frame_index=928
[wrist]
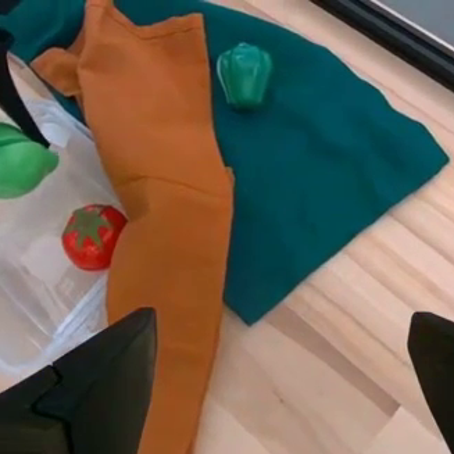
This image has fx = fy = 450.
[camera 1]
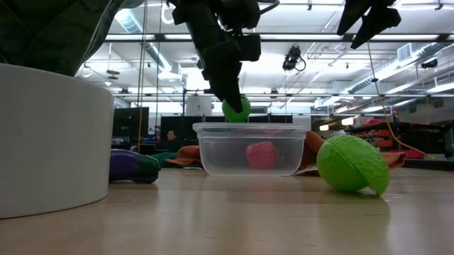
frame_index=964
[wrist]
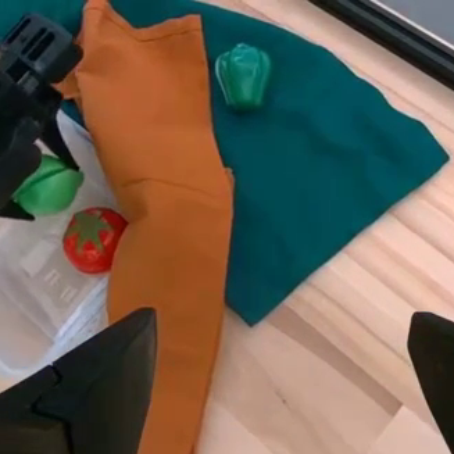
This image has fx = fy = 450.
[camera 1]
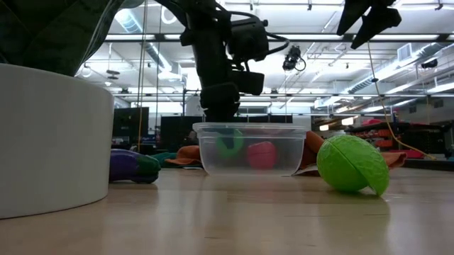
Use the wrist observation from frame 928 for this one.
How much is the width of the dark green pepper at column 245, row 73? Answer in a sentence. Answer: The dark green pepper at column 245, row 73 measures 0.050 m across.
